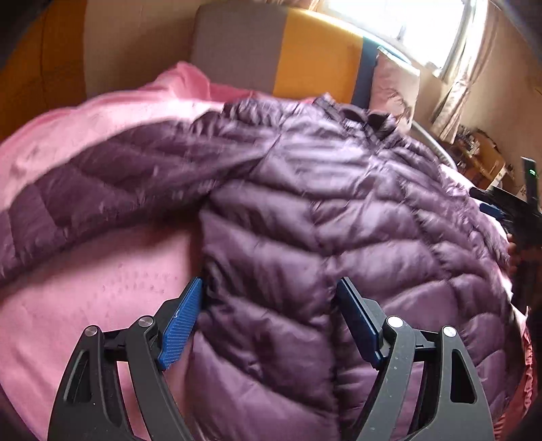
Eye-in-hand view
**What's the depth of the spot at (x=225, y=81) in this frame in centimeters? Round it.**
Roughly 68 centimeters

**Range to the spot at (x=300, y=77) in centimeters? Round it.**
Roughly 71 centimeters

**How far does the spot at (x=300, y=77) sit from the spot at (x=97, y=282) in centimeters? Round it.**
Roughly 94 centimeters

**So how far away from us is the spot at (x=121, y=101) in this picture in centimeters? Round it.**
Roughly 27 centimeters

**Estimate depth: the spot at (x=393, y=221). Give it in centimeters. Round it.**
Roughly 16 centimeters

